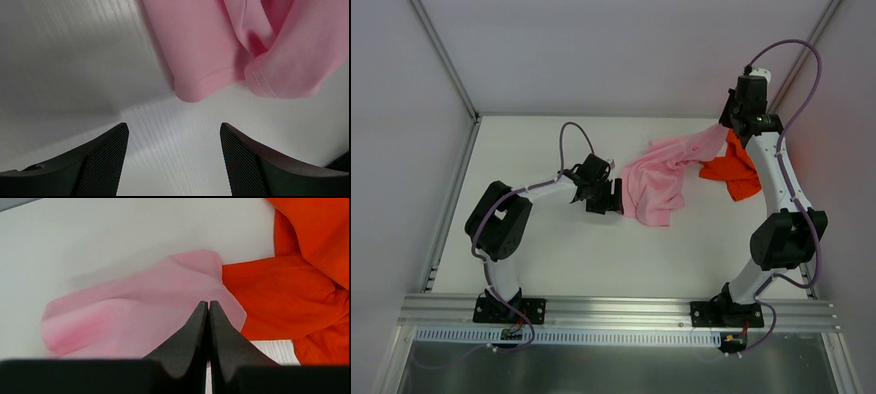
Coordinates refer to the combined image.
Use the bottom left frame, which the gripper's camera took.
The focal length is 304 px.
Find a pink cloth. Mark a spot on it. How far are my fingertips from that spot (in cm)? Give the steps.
Where the fingertips would meet: pixel (207, 308), depth ≈ 14.9 cm
Pink cloth: pixel (132, 315), depth ≈ 39.3 cm
Ahead = object depth - fingertip depth = 39.3 - 14.9 = 24.4 cm
Right of the fingertips ≈ -10.0 cm
Down from the fingertips ≈ 3.8 cm
Straight-line distance = √(ahead² + right² + down²) = √(24.4² + (-10.0)² + 3.8²) = 26.6 cm
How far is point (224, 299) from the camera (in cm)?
38.5
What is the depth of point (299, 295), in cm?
38.6
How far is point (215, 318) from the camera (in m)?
0.12
